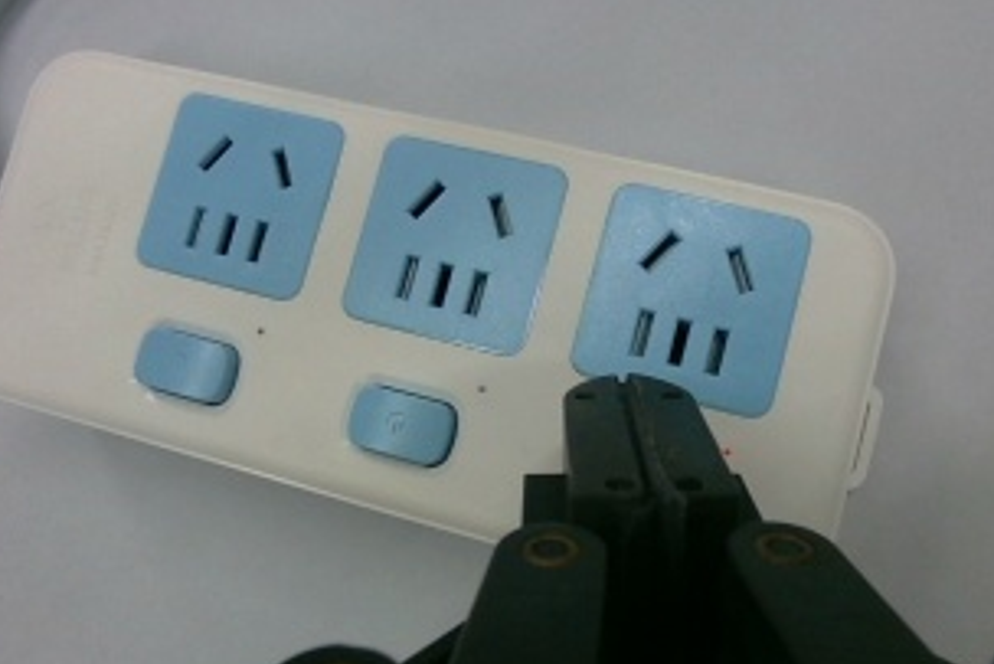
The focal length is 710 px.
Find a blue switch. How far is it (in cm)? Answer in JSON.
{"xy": [188, 361], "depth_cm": 12.7}
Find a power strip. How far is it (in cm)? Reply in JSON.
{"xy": [308, 286], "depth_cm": 12.8}
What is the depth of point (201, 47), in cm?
17.0
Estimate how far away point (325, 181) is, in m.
0.129
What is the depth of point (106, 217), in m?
0.134
